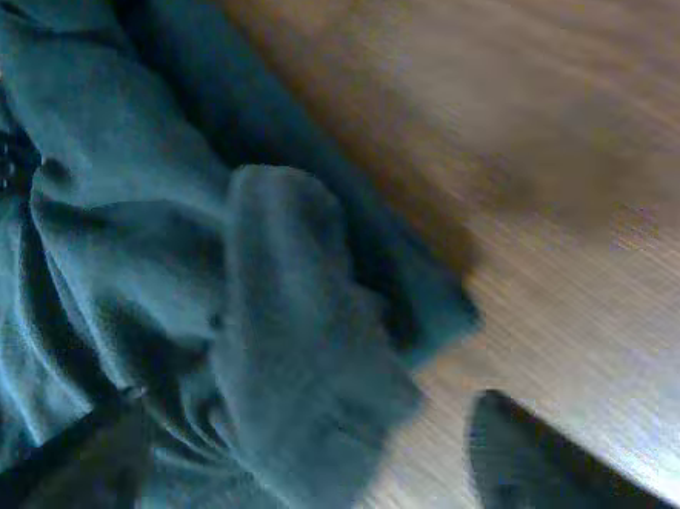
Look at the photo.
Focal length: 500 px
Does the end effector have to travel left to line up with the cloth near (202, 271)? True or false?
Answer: true
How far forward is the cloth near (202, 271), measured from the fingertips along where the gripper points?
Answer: Around 0.055 metres to go.
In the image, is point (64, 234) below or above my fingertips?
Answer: In the image, point (64, 234) is above the fingertips.
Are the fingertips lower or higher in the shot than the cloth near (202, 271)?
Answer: The fingertips are lower in the shot.
